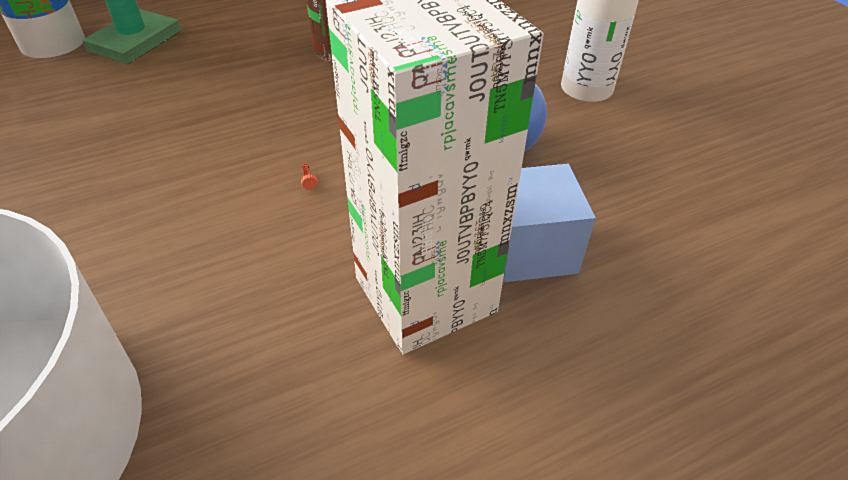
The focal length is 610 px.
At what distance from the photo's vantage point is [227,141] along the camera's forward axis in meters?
0.51

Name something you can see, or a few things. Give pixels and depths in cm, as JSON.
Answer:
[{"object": "box", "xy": [432, 152], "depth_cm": 26.3}]

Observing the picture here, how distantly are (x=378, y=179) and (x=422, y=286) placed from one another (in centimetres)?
6.9

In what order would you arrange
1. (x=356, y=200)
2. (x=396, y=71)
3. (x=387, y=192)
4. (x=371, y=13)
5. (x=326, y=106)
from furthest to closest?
(x=326, y=106), (x=356, y=200), (x=387, y=192), (x=371, y=13), (x=396, y=71)

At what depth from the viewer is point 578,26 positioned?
514 mm

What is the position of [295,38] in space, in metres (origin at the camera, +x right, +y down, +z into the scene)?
(-0.132, -0.207, 0.623)

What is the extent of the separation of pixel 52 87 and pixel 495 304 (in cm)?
46.1

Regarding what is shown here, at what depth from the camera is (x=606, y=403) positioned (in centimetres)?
34.4

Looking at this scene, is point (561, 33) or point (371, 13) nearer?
point (371, 13)

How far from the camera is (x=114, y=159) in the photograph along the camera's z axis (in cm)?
48.7

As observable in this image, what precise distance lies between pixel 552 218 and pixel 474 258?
0.222 ft

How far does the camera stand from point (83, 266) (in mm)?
409

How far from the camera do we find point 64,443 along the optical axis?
0.865ft

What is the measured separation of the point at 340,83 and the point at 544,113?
0.714 ft

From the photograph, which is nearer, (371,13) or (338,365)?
(371,13)

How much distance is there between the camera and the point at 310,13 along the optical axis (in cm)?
56.3

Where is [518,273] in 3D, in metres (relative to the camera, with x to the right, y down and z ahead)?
(0.062, 0.022, 0.399)

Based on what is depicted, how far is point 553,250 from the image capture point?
388 mm
